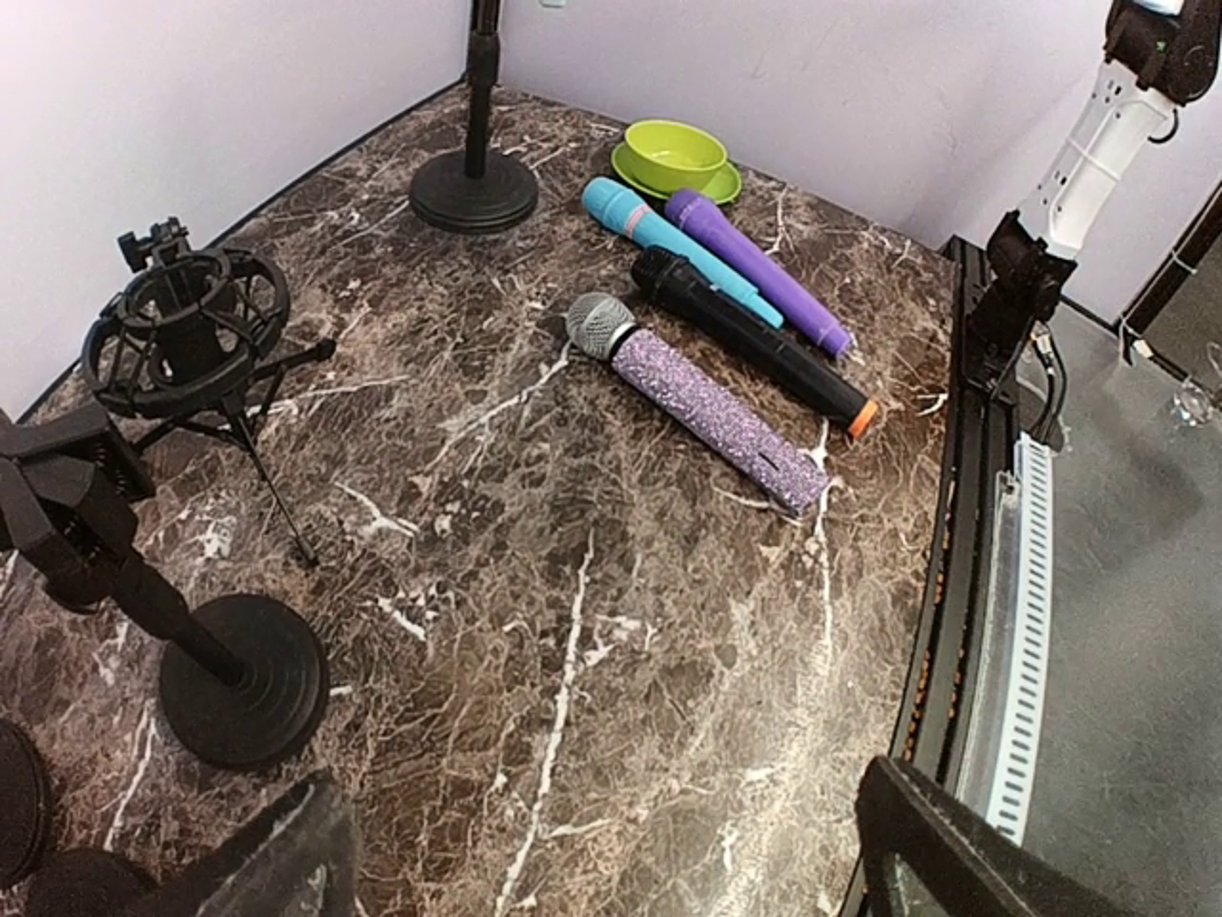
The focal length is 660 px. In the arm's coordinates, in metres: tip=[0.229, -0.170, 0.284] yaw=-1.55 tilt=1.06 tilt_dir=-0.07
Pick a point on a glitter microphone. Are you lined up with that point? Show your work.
Glitter microphone: pixel (604, 329)
Spot straight below the gripper: (531, 857)
Offset right in the image: about 0.036 m
Offset up in the image: about 0.356 m
Image right, in the arm's axes = (cos(yaw), sin(yaw)) = (cos(-1.55), sin(-1.55)) = (0.021, -1.000)
Image up, in the arm's axes = (-sin(yaw), cos(yaw)) = (1.000, 0.021)
Move = offset right * image right + offset up * image up = 0.036 * (0.021, -1.000) + 0.356 * (1.000, 0.021) = (0.357, -0.029) m
New position = tip + move = (0.229, -0.170) + (0.357, -0.029) = (0.586, -0.199) m
Distance to move = sqrt(0.357^2 + (-0.029)^2) = 0.358 m
Lined up (within 0.02 m)? 0.358 >= 0.02, so no
